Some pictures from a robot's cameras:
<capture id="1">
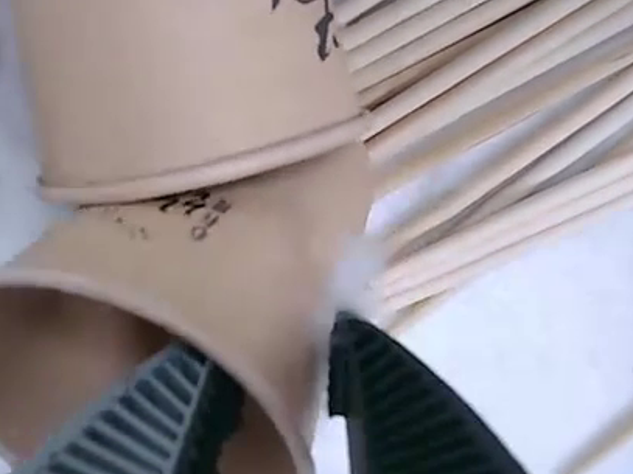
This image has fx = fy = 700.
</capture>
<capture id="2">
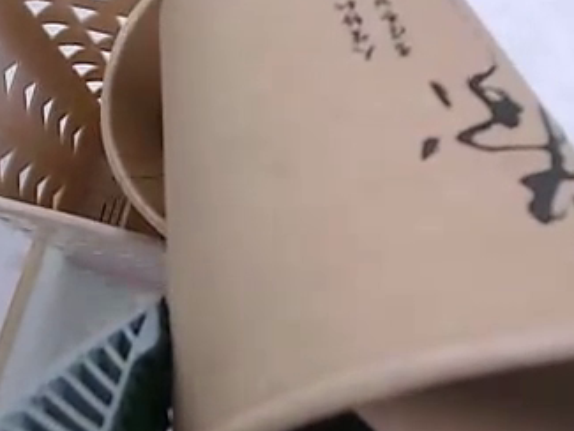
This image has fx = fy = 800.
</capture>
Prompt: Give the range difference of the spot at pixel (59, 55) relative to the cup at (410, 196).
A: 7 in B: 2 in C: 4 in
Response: A

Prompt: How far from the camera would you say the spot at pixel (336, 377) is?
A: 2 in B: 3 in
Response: B

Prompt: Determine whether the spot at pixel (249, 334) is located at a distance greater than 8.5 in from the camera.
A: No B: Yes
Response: A

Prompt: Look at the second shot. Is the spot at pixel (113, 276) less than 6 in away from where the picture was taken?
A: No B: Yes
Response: A

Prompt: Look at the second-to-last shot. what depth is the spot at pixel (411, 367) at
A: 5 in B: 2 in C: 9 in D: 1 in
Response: A

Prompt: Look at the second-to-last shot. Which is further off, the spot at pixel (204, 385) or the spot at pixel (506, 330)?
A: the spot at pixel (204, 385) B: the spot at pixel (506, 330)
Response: B

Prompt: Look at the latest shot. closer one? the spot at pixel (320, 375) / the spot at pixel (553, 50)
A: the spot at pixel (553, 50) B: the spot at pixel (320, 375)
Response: B

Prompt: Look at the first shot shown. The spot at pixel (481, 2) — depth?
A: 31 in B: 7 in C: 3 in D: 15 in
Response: B

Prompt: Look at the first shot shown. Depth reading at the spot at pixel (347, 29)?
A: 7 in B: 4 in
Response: A

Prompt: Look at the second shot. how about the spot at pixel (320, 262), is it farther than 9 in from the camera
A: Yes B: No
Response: B

